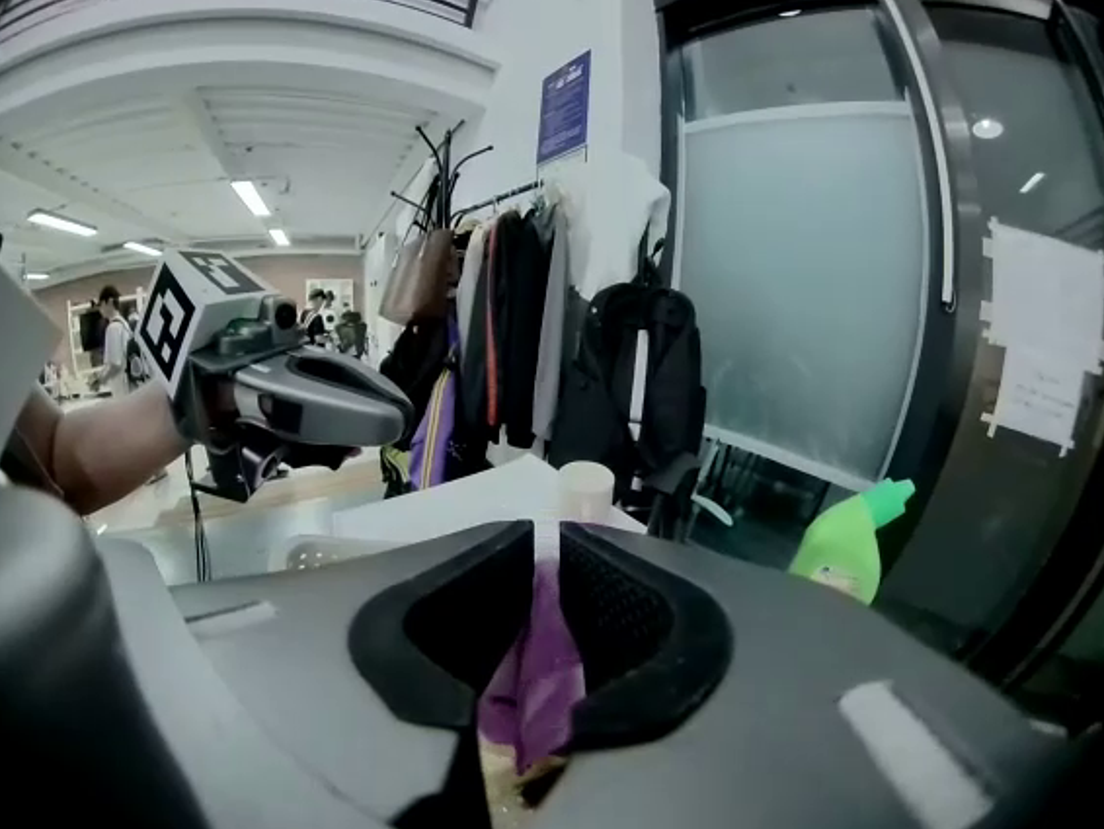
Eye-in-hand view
Grasp planning: width of the dark backpack seen at (593, 414)? A rough figure will do.
0.31 metres
How far is the dark backpack seen at (593, 414) from where the picture was taken? A rough figure will do.
0.60 metres
